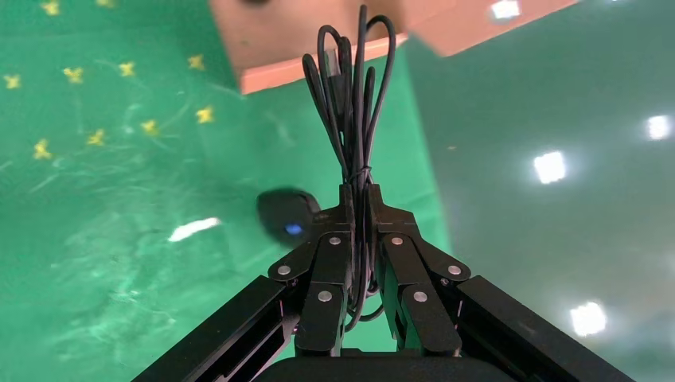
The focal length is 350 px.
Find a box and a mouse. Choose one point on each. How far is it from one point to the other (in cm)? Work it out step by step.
Box: at (268, 28), depth: about 36.7 cm
Mouse: at (286, 206), depth: about 36.9 cm
Gap across the image: about 19.0 cm
Depth gap = 36.9 - 36.7 = 0.2 cm
Total distance = sqrt(gap across the image^2 + depth gap^2) = sqrt(19.0^2 + 0.2^2) = 19.0 cm
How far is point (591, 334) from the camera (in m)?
0.556
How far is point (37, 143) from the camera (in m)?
0.292
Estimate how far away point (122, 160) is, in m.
0.315
